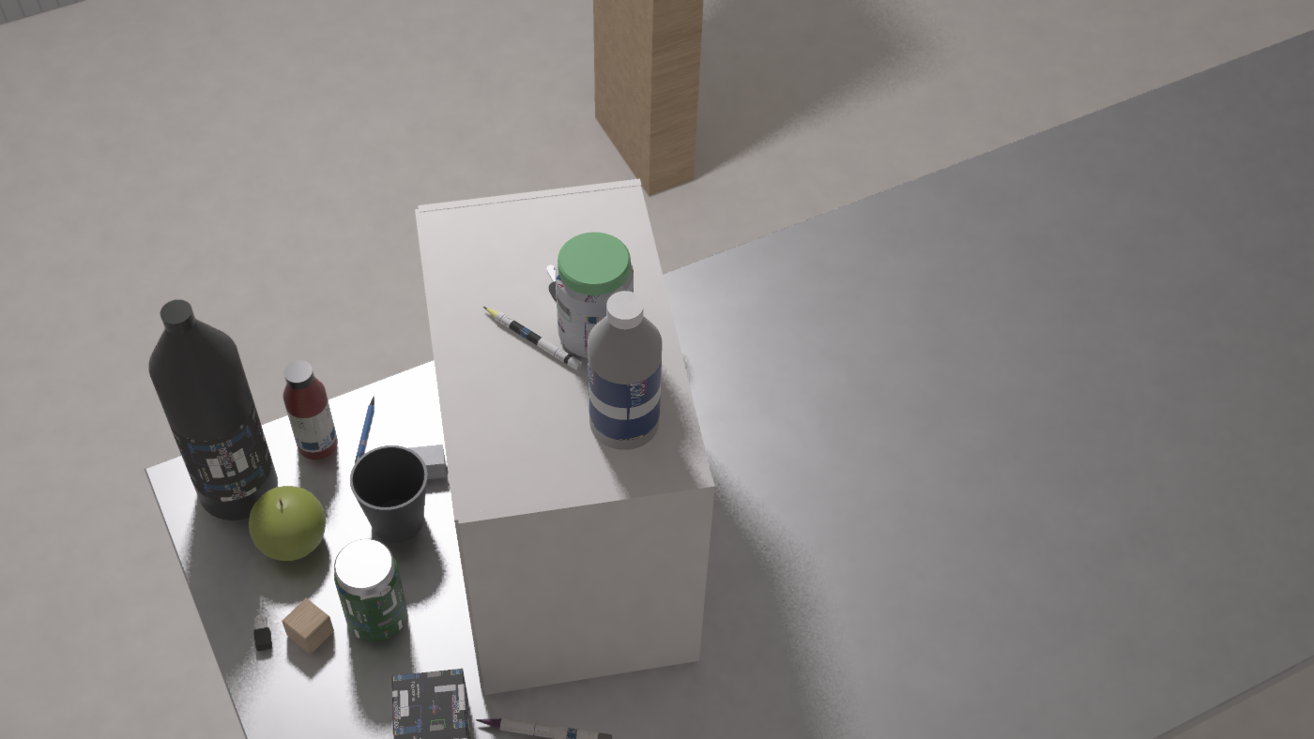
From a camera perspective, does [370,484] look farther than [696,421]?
Yes

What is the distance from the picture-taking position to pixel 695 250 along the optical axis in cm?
316.4

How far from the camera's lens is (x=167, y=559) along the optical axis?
272.2 cm

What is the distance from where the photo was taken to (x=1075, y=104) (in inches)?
135.26

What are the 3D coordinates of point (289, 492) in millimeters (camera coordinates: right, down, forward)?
(-389, 131, 1685)

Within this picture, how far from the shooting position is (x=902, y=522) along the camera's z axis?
5.777ft

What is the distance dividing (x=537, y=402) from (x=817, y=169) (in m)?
1.972

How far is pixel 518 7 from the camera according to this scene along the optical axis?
141.33 inches

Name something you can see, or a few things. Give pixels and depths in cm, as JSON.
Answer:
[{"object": "pen", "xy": [365, 429], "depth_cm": 181.2}, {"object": "jar", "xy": [588, 284], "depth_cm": 138.2}]

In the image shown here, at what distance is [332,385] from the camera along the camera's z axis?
2.948 m

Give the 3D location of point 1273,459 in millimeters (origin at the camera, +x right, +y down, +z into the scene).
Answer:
(706, 104, 1821)

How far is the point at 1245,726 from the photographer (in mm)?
2577

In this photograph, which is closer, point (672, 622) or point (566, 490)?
point (566, 490)

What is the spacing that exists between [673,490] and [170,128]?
229.6cm

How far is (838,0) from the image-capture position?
3625 mm

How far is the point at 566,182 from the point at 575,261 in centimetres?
189.8

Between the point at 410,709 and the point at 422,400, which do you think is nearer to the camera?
the point at 410,709

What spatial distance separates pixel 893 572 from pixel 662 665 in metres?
0.276
